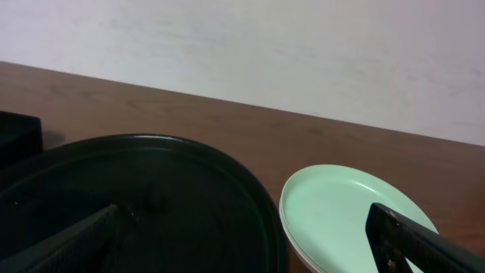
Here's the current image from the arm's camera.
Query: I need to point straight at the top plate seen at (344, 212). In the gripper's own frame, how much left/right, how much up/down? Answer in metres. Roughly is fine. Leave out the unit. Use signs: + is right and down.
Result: +0.14, +0.15
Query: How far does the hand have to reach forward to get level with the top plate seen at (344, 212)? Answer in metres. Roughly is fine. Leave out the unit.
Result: 0.18
